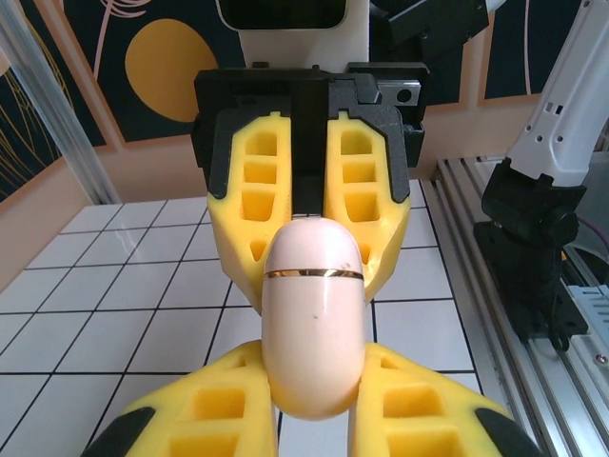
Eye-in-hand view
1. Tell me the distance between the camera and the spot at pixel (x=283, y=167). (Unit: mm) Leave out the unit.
121
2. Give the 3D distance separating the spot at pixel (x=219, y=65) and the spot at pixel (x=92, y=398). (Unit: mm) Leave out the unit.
553
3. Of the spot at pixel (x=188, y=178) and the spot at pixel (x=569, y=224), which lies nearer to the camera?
spot at pixel (x=569, y=224)
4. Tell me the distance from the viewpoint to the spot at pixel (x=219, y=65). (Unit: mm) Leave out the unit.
671
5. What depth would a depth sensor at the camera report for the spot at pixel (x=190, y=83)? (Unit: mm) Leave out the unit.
693
